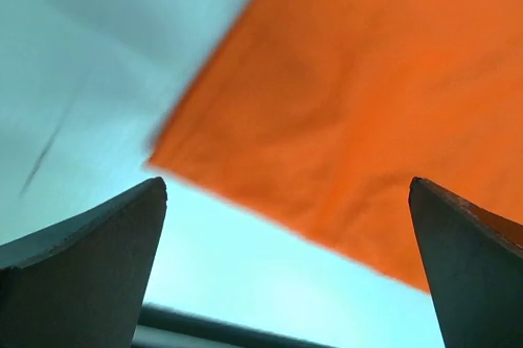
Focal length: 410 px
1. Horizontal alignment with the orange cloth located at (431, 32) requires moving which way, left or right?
Right.
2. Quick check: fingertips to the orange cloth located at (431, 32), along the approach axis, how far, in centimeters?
Approximately 8.4 centimeters.
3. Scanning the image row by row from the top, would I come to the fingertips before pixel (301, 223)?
Yes.
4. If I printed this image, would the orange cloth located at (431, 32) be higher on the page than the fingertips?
Yes.
